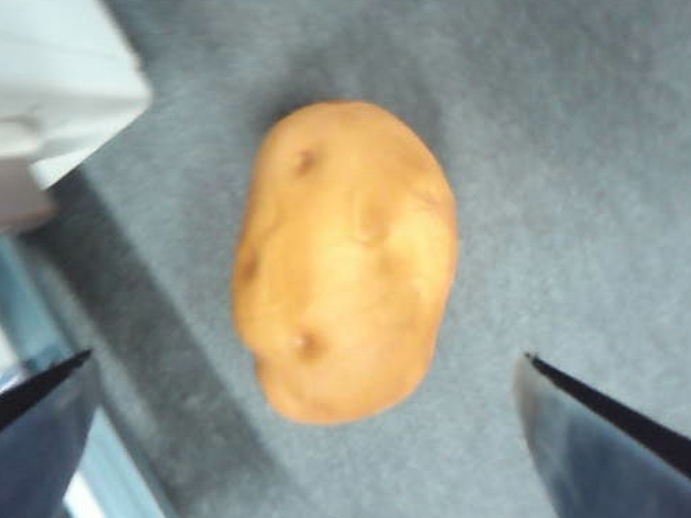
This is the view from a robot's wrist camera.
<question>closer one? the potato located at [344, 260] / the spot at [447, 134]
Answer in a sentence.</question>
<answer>The potato located at [344, 260] is the nearer one.</answer>
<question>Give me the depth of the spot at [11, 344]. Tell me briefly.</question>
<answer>Approximately 20.2 cm.</answer>
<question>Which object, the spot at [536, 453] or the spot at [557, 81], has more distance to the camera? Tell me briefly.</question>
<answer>the spot at [557, 81]</answer>
